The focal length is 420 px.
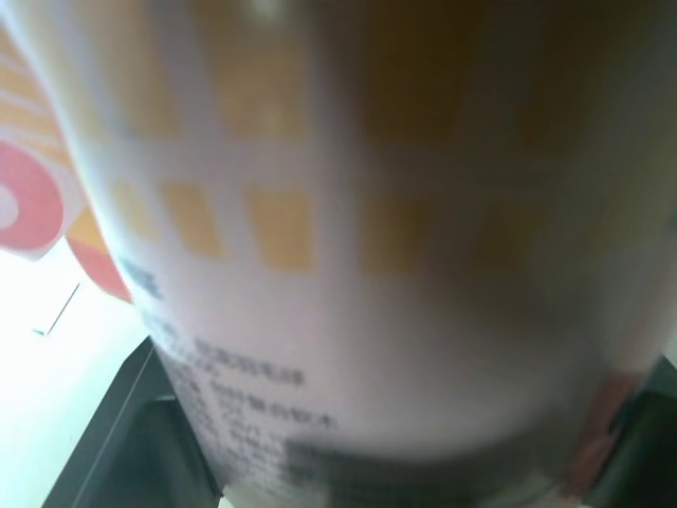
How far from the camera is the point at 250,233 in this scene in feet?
0.152

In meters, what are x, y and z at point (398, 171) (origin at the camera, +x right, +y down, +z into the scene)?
(0.006, -0.008, 0.042)

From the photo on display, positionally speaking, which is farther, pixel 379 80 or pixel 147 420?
pixel 147 420

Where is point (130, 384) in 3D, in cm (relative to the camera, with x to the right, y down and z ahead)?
(-3.2, 2.0, 6.2)

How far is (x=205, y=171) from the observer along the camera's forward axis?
0.045m

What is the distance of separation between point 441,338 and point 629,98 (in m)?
0.032

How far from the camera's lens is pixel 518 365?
0.053m

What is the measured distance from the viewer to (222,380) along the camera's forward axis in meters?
0.057

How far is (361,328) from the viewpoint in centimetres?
4.9

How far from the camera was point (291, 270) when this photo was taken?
4.7 centimetres

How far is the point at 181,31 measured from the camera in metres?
0.039

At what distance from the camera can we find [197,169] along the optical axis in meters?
0.045

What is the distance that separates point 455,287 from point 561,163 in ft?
0.056

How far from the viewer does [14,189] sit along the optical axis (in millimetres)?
123

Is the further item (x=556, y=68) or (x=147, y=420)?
(x=147, y=420)

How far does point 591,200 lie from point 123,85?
52 mm

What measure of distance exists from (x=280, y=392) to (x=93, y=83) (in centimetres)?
4.3

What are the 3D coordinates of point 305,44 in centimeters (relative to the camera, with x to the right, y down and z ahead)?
(-0.3, -1.9, 3.8)

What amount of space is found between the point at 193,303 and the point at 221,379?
0.012 metres
